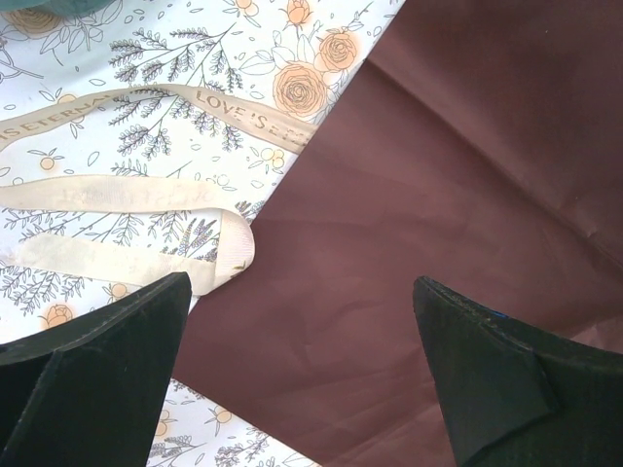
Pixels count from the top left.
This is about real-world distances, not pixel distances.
What's the distance between the spot at pixel (468,436) and the spot at pixel (549,85)? Round it.

31 cm

Tell me the distance between the camera and the spot at pixel (562,46). Round it.

30 cm

Report the depth value at the spot at pixel (311,171). Round it.

28 cm

Tell me the distance from the viewpoint to the spot at pixel (318,261). Round it.

29 cm

Does the gap between the lens and the spot at pixel (549,85) exceed 40 cm? Reply YES or NO.

NO

Estimate the real-world distance between the spot at pixel (318,261) and the spot at pixel (562,46). Round it.

26 cm

In this picture, how far from the camera is the spot at pixel (531,61)? Round it.

30 cm

Does the spot at pixel (515,288) appear deeper in the image than the spot at pixel (468,436)? Reply YES or NO.

YES

